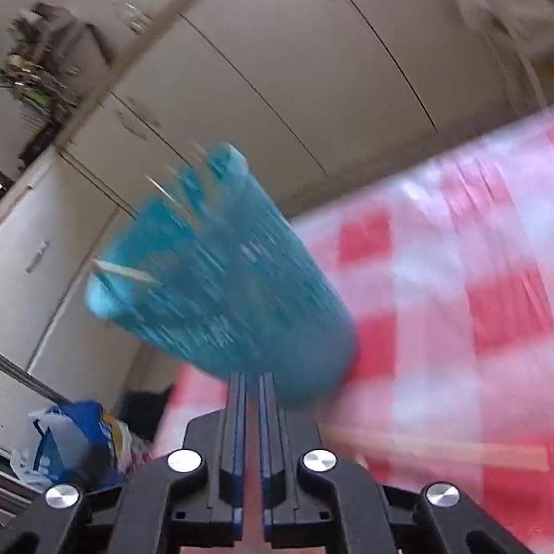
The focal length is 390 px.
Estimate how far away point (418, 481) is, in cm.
18.5
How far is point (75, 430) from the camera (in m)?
0.698
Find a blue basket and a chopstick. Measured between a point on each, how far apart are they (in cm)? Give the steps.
Blue basket: pixel (241, 298), depth ≈ 20.1 cm
Chopstick: pixel (396, 447), depth ≈ 20.9 cm
Gap in the image plane ≈ 12.8 cm
Depth gap = 20.9 − 20.1 = 0.8 cm
Distance = √(gap in the image plane² + depth gap²) = √(12.8² + 0.8²) = 12.8 cm
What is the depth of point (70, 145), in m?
1.279
